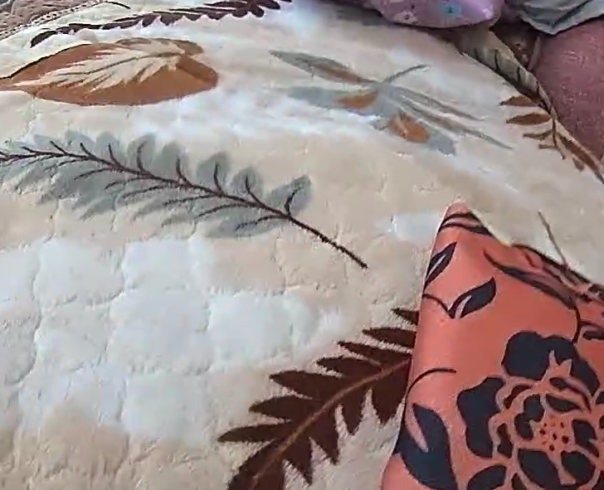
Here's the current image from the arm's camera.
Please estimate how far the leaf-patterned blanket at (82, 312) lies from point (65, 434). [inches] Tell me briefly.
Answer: Somewhere around 1.7 inches.
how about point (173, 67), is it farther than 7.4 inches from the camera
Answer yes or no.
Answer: yes
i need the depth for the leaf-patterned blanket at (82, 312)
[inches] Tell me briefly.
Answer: It's 6.1 inches away.
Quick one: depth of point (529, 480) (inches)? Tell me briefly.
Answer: 4.5 inches, roughly.
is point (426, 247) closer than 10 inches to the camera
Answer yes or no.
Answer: yes
